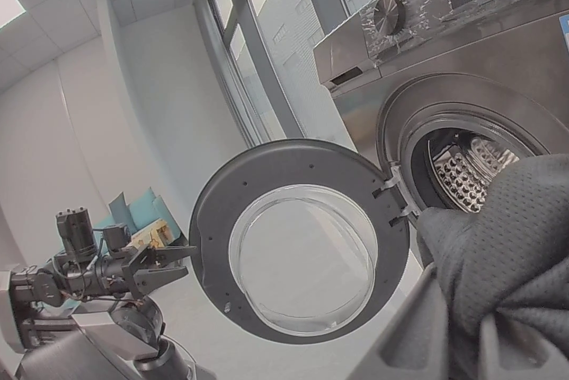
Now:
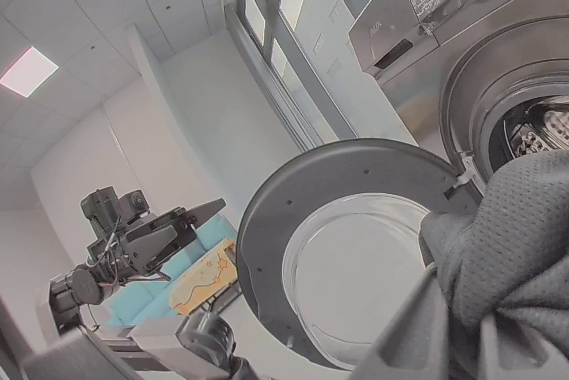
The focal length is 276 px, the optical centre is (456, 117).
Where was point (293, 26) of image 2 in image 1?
[257, 12]
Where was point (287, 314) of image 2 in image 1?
[228, 282]
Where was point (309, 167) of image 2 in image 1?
[265, 157]
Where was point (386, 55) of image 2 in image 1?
[341, 75]
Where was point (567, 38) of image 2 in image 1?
[469, 90]
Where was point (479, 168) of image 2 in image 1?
[403, 176]
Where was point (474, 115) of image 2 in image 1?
[402, 134]
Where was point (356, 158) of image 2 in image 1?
[305, 155]
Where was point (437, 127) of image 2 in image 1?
[374, 140]
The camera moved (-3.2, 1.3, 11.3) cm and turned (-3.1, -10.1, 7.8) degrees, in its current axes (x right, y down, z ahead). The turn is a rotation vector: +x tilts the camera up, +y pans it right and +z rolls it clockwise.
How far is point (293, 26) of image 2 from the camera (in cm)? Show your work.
Match in image 1: (257, 12)
Lens distortion: too large to triangulate
Depth ~ 227.5 cm
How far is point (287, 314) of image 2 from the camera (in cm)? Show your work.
Match in image 1: (228, 282)
Lens distortion: too large to triangulate
Depth ~ 35.0 cm
